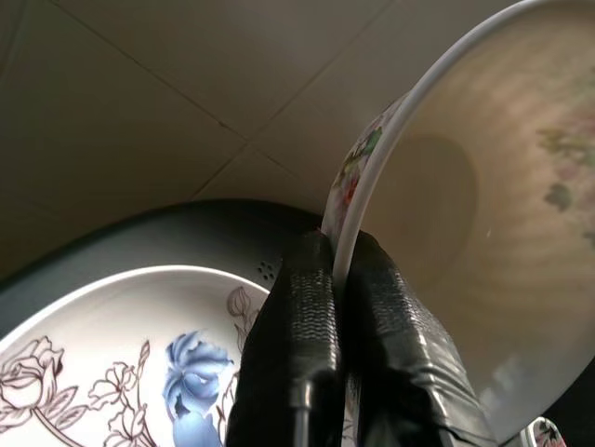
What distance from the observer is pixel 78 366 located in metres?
0.164

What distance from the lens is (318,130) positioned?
35.9 cm

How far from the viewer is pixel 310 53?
12.02 inches

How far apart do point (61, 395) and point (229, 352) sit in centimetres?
8.5

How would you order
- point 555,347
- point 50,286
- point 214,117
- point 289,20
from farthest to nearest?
point 214,117
point 289,20
point 50,286
point 555,347

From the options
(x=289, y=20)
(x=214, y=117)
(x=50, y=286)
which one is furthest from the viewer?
(x=214, y=117)

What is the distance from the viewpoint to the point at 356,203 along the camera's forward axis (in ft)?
0.229

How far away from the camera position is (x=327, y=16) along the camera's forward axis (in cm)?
28.5

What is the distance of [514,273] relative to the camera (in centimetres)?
15.4

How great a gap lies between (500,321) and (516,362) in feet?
0.052

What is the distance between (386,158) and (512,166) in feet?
0.343

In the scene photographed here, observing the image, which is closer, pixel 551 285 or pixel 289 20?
pixel 551 285

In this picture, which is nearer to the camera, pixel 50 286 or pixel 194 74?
pixel 50 286

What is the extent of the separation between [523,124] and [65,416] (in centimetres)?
21.1

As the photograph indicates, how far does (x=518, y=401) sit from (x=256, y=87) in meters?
0.287

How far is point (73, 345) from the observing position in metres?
0.164

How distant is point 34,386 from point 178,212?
5.54 inches

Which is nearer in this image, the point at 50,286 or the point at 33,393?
the point at 33,393

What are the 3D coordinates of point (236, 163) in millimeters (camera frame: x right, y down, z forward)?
(-63, -58, 388)

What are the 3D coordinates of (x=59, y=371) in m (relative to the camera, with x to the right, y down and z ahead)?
(-0.100, 0.064, 0.158)

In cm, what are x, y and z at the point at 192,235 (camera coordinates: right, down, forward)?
(-7.4, 1.1, 26.6)

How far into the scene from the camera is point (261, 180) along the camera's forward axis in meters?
0.405

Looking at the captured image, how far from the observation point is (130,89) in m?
0.328
